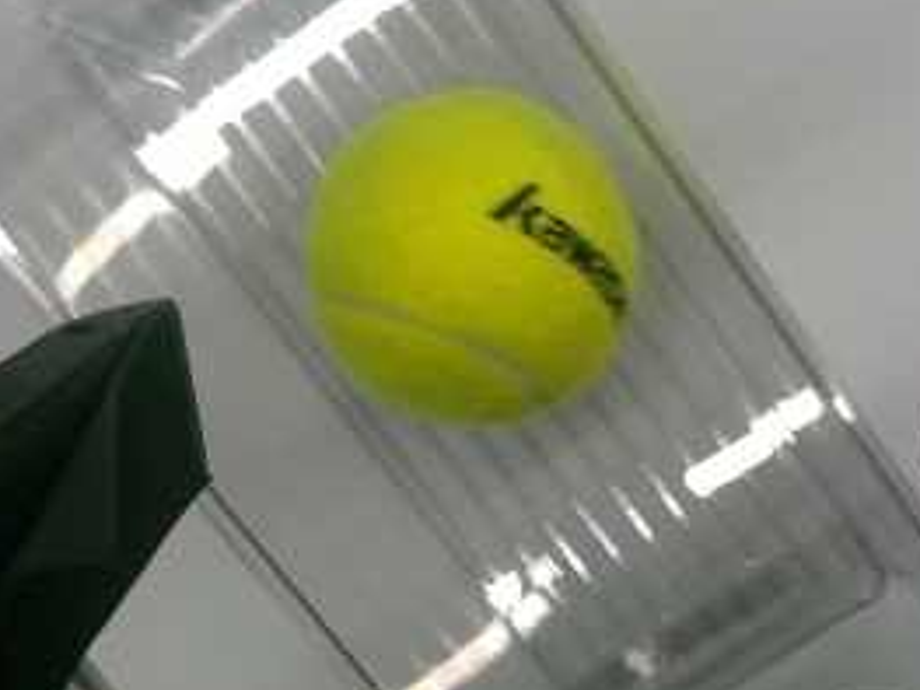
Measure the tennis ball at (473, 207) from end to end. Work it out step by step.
True size ≈ 5.8 cm
Edges: (473, 92), (473, 422)
Apparent size = 422 - 92 = 330 px
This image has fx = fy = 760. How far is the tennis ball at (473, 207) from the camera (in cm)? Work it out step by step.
Distance = focal length * true size / apparent size = 760 * 5.8 / 330 = 13.4 cm
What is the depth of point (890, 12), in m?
0.178
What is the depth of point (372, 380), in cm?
13.9
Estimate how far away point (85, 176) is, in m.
0.191
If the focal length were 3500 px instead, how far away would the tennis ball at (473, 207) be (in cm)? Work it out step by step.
Distance = focal length * true size / apparent size = 3500 * 5.8 / 330 = 61.5 cm
